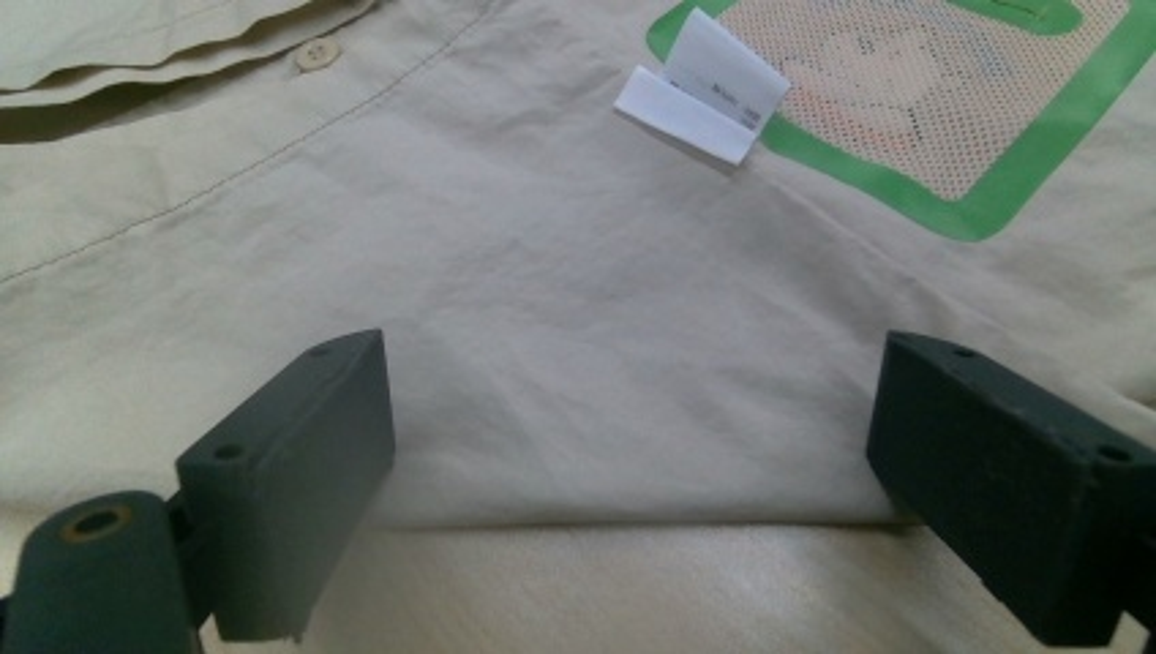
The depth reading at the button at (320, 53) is 0.145 metres.
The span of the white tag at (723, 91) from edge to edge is 0.025 metres.
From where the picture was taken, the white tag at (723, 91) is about 0.120 metres away.
